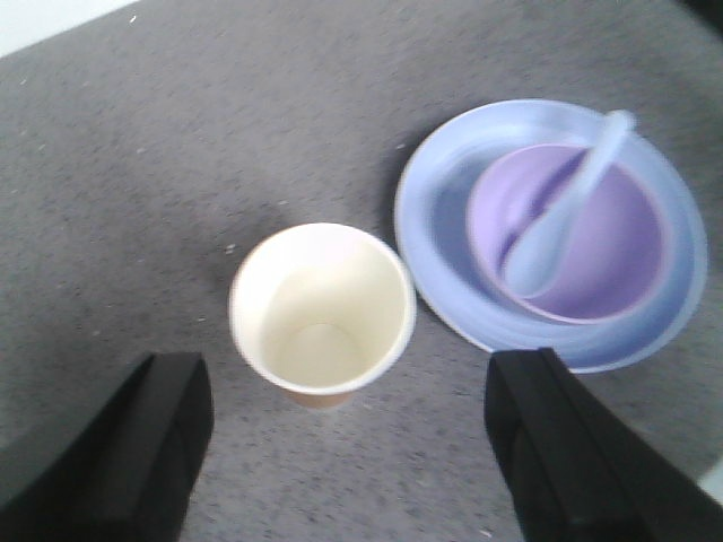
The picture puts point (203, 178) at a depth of 0.457 metres.
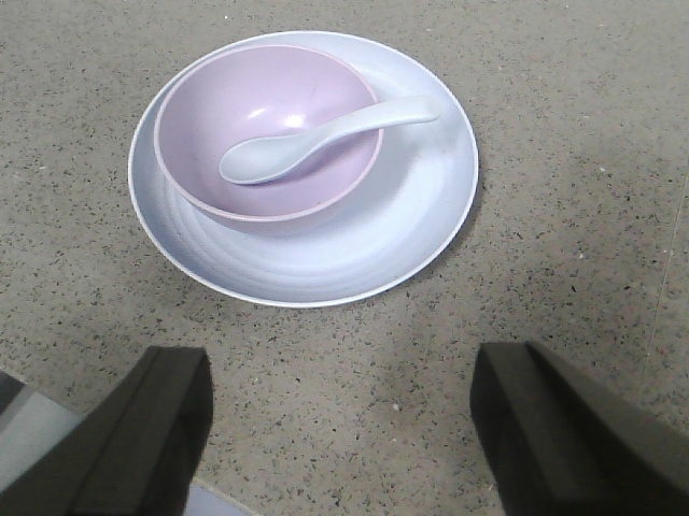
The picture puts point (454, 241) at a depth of 0.348 metres.
